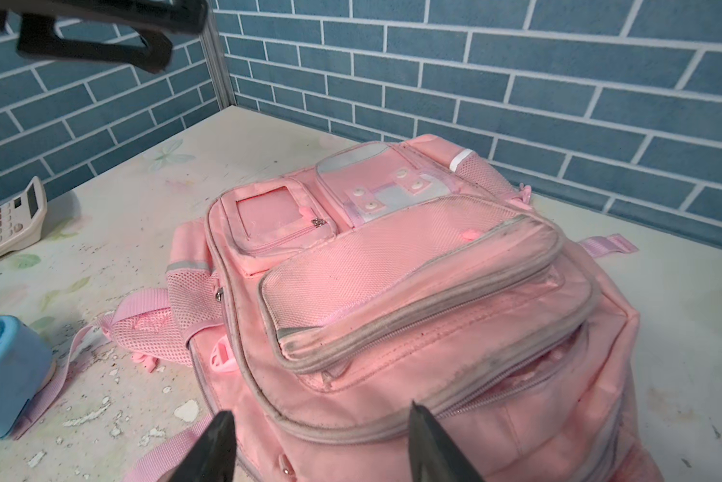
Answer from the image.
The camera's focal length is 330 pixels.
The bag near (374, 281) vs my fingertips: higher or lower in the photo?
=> Higher
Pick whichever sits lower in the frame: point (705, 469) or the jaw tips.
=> Point (705, 469)
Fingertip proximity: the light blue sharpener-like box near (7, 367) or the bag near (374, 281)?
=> The bag
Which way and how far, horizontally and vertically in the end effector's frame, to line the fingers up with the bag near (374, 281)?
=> Right 4.6 cm and down 5.1 cm
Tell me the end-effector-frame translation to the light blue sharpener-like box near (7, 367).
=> Left 26.4 cm, down 13.2 cm and forward 14.5 cm
